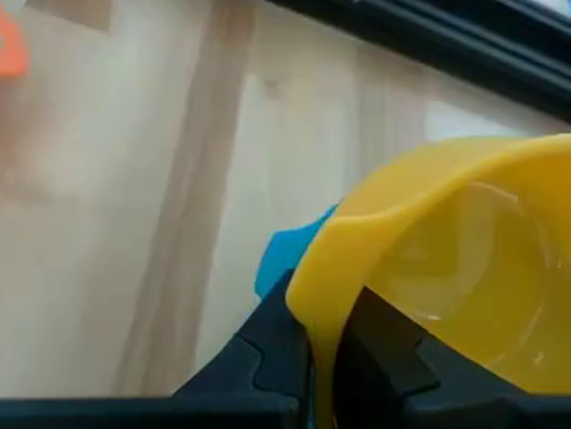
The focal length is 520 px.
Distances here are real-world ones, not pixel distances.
distance between the spot at (441, 182) and the spot at (326, 97): 160 mm
distance between the spot at (140, 402) and the spot at (430, 298): 102 mm
distance between the spot at (80, 158) and the spot at (360, 111): 127 mm
range delta the spot at (300, 121) minus the spot at (140, 402): 185 mm
the spot at (430, 298) range from camera: 127 mm
depth at the spot at (326, 97): 236 mm
camera proximity the spot at (80, 158) vs the spot at (360, 111): the spot at (80, 158)
